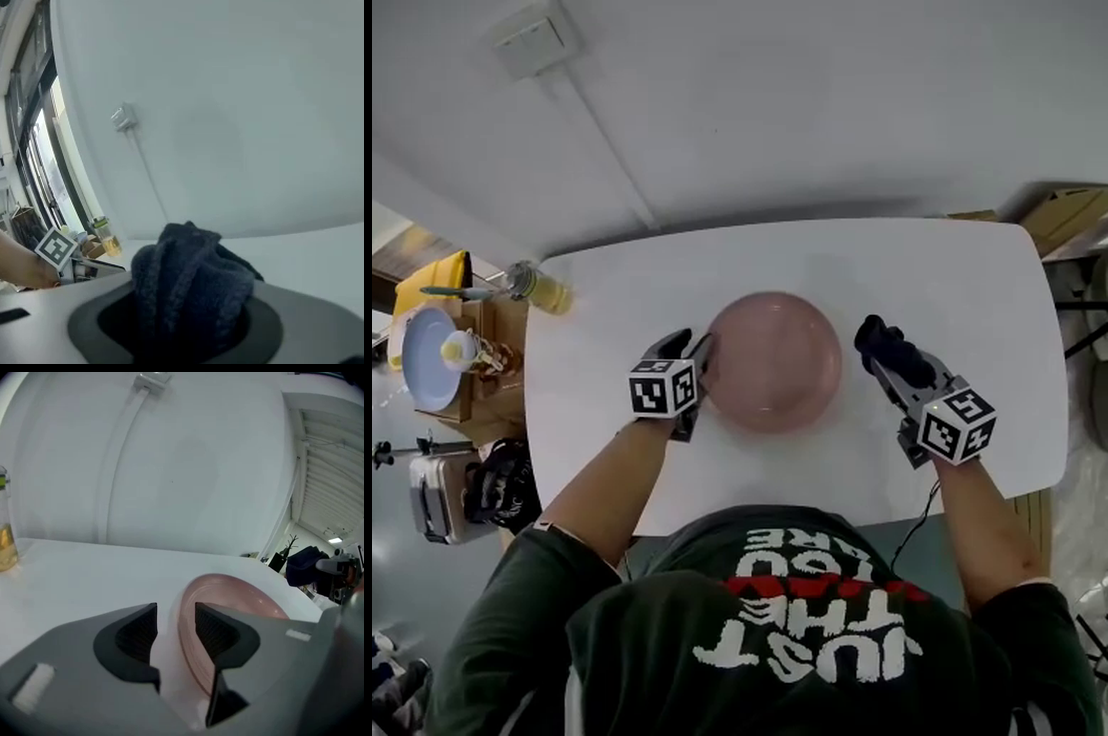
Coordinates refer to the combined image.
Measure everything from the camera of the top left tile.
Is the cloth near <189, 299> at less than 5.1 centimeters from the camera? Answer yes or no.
No.
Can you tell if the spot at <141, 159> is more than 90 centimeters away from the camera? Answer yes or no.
No.
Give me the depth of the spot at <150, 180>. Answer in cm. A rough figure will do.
61 centimeters.
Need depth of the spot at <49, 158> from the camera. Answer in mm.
1579 millimeters.
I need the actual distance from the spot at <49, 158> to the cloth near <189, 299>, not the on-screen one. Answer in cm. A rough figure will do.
223 centimeters.
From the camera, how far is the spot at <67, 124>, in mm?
1335 millimeters.
